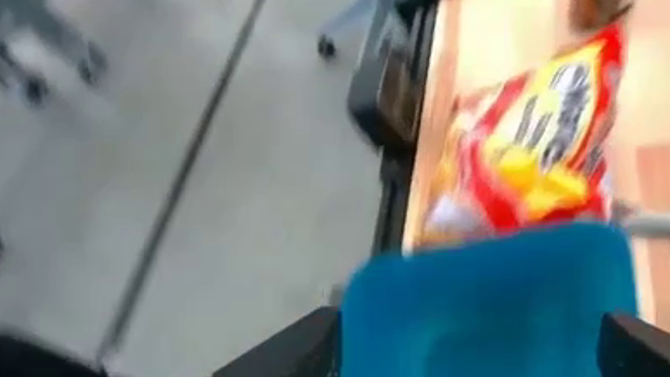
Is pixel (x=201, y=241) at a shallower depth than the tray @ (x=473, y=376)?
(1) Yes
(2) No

2

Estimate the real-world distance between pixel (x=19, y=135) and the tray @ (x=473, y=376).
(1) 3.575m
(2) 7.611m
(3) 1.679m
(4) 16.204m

1

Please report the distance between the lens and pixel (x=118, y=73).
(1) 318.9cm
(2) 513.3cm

1

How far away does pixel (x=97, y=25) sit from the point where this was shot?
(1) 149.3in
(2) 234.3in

1

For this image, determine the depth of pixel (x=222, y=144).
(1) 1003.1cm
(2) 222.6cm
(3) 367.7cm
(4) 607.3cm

2

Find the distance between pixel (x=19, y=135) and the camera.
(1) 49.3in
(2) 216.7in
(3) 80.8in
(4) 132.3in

4

